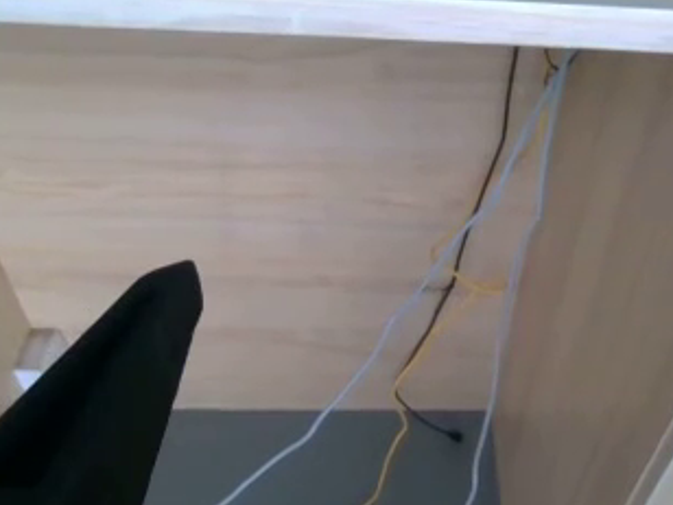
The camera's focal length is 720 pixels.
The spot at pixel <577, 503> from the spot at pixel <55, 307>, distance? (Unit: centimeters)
81.2
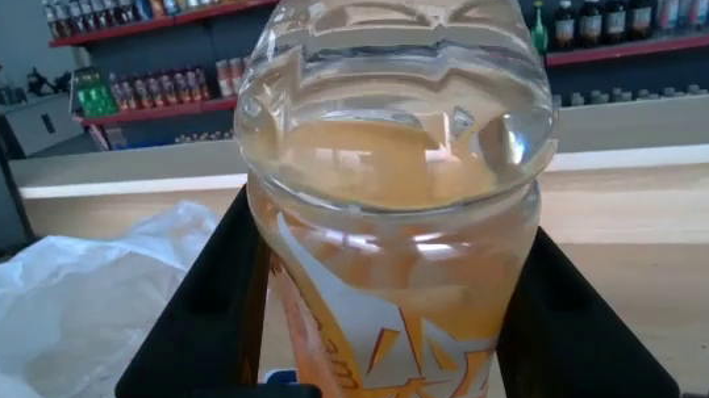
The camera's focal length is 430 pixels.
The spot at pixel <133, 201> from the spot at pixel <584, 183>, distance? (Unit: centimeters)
68.3
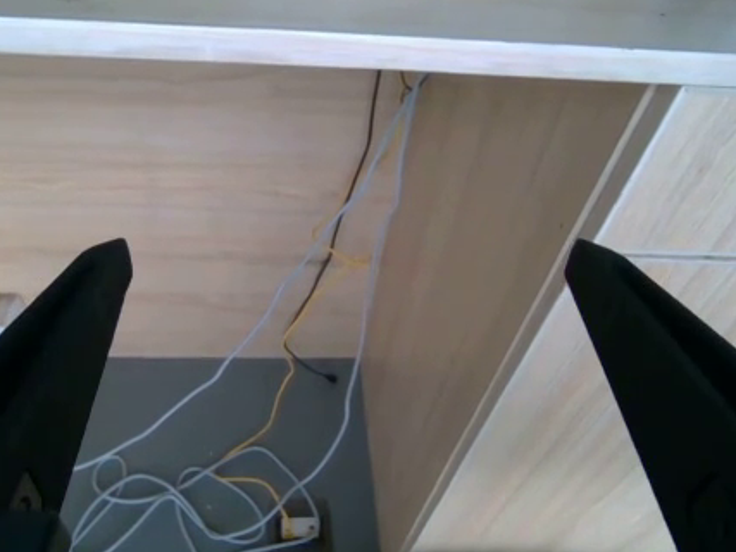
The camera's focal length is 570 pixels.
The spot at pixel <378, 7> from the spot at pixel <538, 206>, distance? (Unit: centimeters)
23.6
